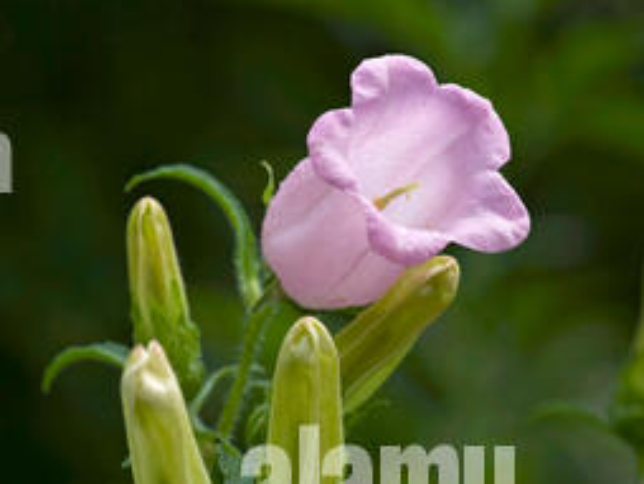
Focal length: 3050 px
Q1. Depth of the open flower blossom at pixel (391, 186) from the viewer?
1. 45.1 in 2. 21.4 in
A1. 2. 21.4 in

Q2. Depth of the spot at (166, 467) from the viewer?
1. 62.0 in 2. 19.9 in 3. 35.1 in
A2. 2. 19.9 in

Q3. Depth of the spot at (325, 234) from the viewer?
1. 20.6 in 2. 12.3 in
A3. 1. 20.6 in

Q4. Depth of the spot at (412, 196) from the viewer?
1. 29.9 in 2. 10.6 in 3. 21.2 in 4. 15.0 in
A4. 3. 21.2 in

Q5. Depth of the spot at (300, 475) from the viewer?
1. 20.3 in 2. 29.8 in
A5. 1. 20.3 in

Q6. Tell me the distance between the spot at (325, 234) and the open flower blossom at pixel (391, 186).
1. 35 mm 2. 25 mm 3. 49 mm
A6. 2. 25 mm

